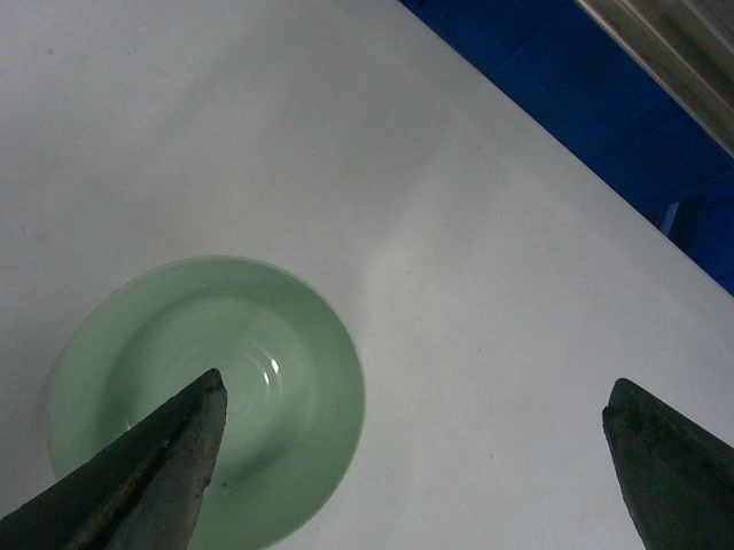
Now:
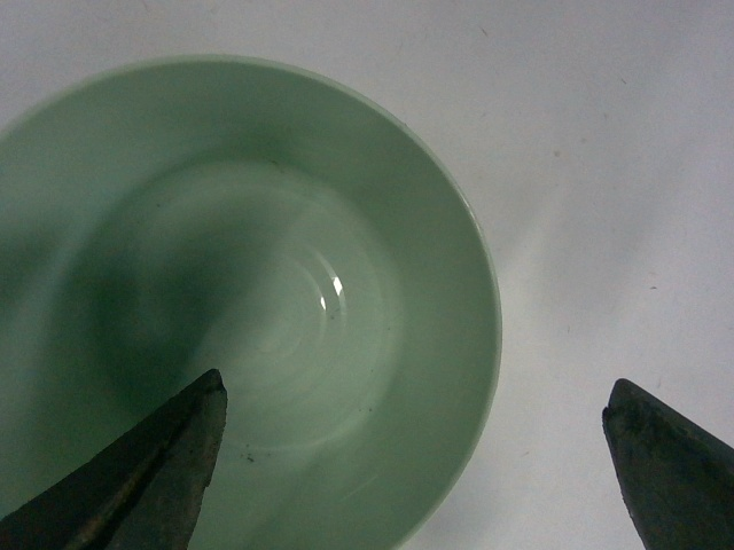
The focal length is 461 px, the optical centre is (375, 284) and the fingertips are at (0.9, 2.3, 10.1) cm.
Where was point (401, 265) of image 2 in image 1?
[314, 352]
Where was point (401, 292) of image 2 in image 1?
[316, 369]
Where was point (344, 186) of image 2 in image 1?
[276, 306]
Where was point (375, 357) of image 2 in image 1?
[302, 412]
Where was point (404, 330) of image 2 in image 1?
[317, 392]
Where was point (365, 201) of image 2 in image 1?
[289, 314]
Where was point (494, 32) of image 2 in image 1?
[364, 204]
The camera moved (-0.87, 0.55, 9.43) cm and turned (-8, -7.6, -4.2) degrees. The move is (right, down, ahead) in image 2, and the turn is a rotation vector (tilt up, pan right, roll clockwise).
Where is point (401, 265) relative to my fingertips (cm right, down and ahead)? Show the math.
Same point in image 1: (314, 352)
Lens distortion: small
With the camera's turn undone = (314, 352) rotated by (8, 7.6, 4.2) degrees = (373, 284)
Parallax in x = 373 - 401 = -28 px
Pixels from centre = 373 - 375 = -2 px
Depth = (focal length * move right - pixels from centre * move ahead) / parallax = (461 * (-0.87) - (-2) * 9.43) / (-28) = (-401.07 - (-18.86)) / (-28) = -382.21 / (-28) = 13.7 cm
Right of the camera = (x - centre x) * depth / focal length = (401 - 375) * 13.7 / 461 = 0.8 cm
Down from the camera = (y - centre y) * depth / focal length = (265 - 284) * 13.7 / 461 = -0.6 cm
Offset = (right, down, depth) - fingertips = (0.8, -0.6, 13.7) - (0.9, 2.3, 10.1) = (-0.1, -2.9, 3.6) cm
Would closing now pinch that exact spot? no
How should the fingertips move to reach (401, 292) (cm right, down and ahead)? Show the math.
Same point in image 1: (316, 369)
Lens distortion: small
With the camera's turn undone = (316, 369) rotated by (8, 7.6, 4.2) degrees = (374, 301)
Parallax in x = 374 - 401 = -27 px
Pixels from centre = 374 - 375 = -1 px
Depth = (focal length * move right - pixels from centre * move ahead) / parallax = (461 * (-0.87) - (-1) * 9.43) / (-27) = (-401.07 - (-9.43)) / (-27) = -391.64 / (-27) = 14.5 cm
Right of the camera = (x - centre x) * depth / focal length = (401 - 375) * 14.5 / 461 = 0.8 cm
Down from the camera = (y - centre y) * depth / focal length = (292 - 284) * 14.5 / 461 = 0.3 cm
Offset = (right, down, depth) - fingertips = (0.8, 0.3, 14.5) - (0.9, 2.3, 10.1) = (-0.1, -2.0, 4.4) cm
Would closing now pinch that exact spot? no
